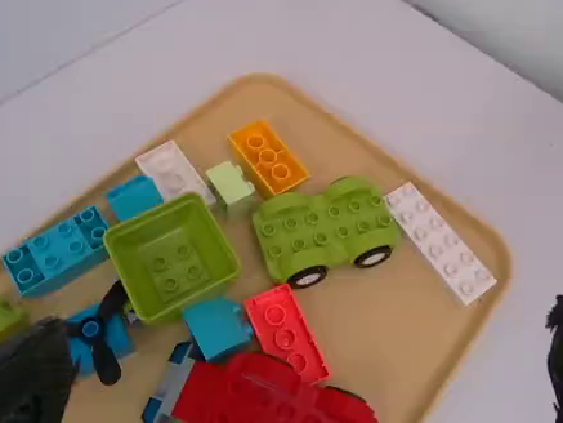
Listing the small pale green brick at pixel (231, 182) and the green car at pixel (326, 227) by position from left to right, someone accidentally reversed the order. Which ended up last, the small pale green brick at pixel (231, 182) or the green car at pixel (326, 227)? The small pale green brick
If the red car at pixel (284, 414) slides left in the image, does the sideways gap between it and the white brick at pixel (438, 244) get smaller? No
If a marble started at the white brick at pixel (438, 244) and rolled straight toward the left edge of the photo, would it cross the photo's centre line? Yes
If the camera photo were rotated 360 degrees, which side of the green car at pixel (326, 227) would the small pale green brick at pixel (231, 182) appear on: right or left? Left
